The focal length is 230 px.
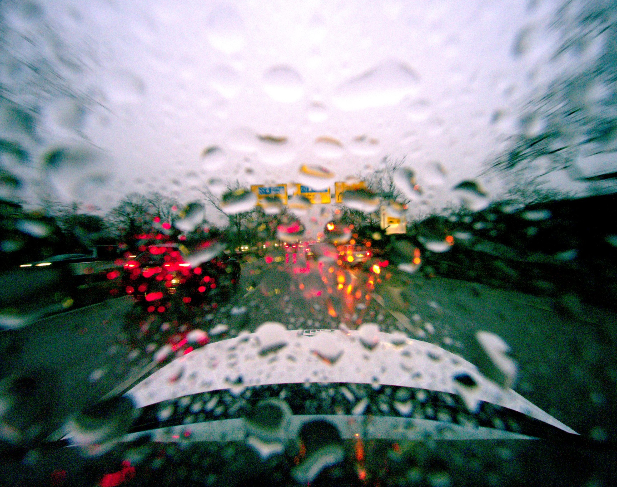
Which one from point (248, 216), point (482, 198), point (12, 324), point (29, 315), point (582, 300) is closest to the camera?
point (12, 324)

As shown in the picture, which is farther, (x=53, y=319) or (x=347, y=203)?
(x=347, y=203)

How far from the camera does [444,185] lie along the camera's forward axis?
19.7 metres

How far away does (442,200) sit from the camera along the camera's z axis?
20.2m

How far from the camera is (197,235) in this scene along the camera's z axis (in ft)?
67.7

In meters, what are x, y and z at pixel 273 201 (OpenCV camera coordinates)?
(-3.63, -3.78, 21.51)

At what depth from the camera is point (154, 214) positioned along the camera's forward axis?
145ft

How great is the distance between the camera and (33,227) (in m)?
29.6

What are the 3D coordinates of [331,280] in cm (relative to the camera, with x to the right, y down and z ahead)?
(174, 349, 2145)

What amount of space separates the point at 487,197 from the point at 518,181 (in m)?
19.3

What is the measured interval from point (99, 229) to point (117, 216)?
5.46 m

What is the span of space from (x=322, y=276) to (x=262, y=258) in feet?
19.4

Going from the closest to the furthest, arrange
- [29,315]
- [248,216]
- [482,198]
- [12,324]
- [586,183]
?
1. [12,324]
2. [29,315]
3. [586,183]
4. [248,216]
5. [482,198]

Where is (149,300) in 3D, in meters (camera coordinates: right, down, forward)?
(-3.49, 1.24, 4.94)

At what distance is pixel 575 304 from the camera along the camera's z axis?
5484 millimetres

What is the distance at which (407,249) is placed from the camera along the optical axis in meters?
17.8

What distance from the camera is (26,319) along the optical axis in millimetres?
4885

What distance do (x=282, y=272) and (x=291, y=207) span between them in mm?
6028

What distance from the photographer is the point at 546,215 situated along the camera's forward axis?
13.7 m

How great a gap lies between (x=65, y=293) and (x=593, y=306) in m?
15.0

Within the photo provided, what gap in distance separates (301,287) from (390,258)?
846cm

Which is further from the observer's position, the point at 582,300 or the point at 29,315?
the point at 582,300

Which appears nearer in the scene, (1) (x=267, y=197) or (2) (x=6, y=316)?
(2) (x=6, y=316)
